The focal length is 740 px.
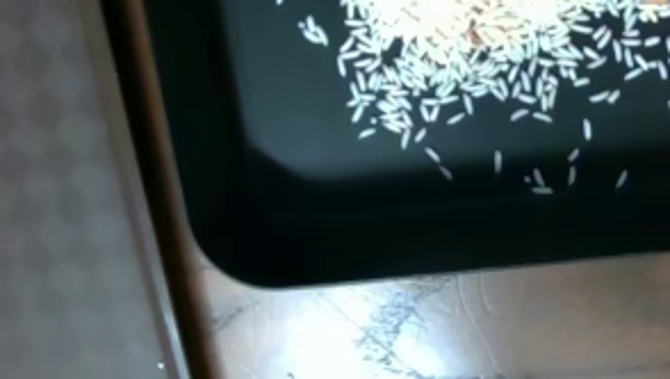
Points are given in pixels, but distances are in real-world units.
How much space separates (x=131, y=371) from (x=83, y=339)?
0.02 m

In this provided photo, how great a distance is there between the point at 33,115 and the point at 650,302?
0.23 meters

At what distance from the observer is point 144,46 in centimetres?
25.8

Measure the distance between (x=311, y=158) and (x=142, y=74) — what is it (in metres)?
0.06

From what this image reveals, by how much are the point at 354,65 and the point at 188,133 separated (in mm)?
58

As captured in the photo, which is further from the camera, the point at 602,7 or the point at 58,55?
the point at 58,55

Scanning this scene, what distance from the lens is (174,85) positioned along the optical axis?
231mm

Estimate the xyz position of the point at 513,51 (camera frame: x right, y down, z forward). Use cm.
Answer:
(5.8, -4.5, 23.5)

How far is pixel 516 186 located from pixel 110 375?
170 millimetres

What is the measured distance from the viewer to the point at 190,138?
0.24 m

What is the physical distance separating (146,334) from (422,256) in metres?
0.11

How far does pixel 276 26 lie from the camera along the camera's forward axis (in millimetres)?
246

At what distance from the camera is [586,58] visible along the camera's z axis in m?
0.23

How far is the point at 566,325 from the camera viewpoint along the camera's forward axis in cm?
26.2

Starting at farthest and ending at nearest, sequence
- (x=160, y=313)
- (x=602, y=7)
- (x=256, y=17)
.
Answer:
(x=160, y=313)
(x=256, y=17)
(x=602, y=7)

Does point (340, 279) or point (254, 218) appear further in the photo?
point (254, 218)

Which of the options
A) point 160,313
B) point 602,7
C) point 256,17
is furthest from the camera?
point 160,313

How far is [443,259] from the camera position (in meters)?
0.23

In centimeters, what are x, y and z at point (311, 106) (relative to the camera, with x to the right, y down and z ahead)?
(-0.7, -2.8, 25.2)

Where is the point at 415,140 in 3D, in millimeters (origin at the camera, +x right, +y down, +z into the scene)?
(28, -17, 250)

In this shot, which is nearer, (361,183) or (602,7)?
(602,7)

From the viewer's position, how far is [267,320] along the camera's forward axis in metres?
0.28

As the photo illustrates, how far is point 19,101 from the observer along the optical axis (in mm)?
268
